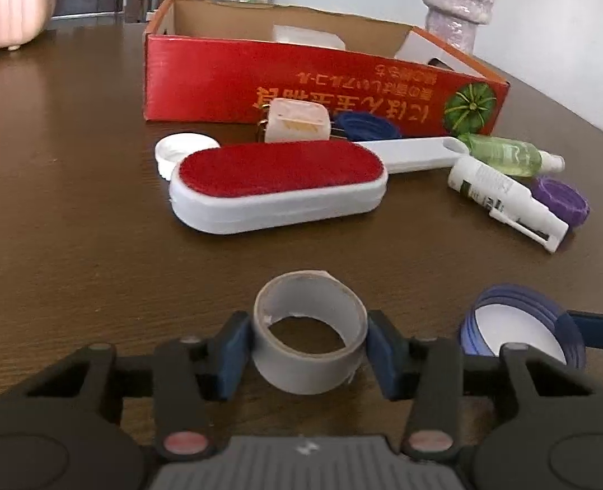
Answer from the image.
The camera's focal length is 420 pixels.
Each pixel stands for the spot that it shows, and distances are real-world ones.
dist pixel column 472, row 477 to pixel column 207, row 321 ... 5.5 in
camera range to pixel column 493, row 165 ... 12.6 in
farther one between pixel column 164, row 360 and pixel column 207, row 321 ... pixel column 207, row 321
